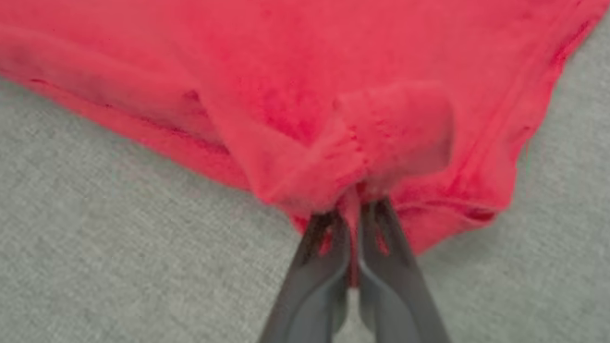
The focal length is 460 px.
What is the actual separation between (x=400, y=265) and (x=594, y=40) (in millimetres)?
176

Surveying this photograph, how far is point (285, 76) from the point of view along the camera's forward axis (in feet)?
0.588

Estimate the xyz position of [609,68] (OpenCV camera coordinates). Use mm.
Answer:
(130, -44, 182)

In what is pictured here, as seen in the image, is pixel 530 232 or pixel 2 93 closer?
pixel 530 232

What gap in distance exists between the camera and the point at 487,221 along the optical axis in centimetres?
14.9

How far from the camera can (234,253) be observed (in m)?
0.158

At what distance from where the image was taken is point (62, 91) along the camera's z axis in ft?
0.617

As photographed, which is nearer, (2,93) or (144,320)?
(144,320)

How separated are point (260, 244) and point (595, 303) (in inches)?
4.52

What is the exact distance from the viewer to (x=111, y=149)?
178 millimetres

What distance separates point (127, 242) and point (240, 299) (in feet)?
0.150

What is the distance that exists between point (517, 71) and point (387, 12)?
6.0 centimetres

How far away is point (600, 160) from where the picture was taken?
16.3cm

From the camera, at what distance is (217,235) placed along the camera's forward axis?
0.528 ft

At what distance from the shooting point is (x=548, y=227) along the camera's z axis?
0.153 m

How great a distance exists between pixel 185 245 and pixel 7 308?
0.064 m

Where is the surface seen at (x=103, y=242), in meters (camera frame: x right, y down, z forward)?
(-0.070, 0.025, 0.165)

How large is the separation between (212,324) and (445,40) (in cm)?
14.1

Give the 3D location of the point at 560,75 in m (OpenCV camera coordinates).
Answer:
(0.108, -0.041, 0.182)

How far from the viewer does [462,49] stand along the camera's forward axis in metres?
0.182

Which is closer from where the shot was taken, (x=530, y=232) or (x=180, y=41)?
(x=530, y=232)
